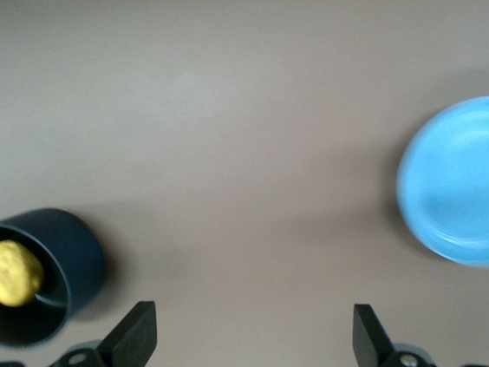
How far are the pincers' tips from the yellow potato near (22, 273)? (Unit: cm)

42 centimetres

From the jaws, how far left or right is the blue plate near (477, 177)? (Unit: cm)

right 25 centimetres

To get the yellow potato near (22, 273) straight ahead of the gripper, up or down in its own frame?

down

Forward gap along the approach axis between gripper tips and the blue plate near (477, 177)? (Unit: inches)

9 inches

